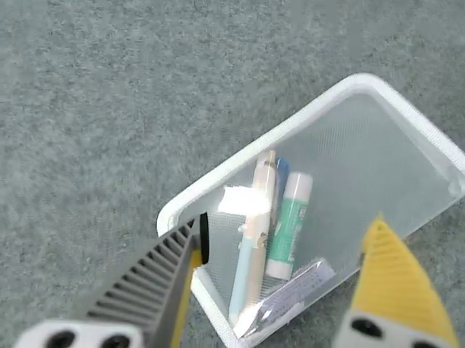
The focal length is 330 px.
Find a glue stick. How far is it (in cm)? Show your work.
Pixel: (280, 264)
Endpoints: (276, 278), (301, 173)
Size in the image = √((301 - 276)² + (278 - 173)²) = 108 px
Real size ≈ 8.7 cm
Distance = focal length · real size / size in the image = 330 · 8.7 / 108 = 26.6 cm
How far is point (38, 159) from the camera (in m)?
0.258
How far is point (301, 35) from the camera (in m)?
0.329
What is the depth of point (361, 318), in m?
0.076
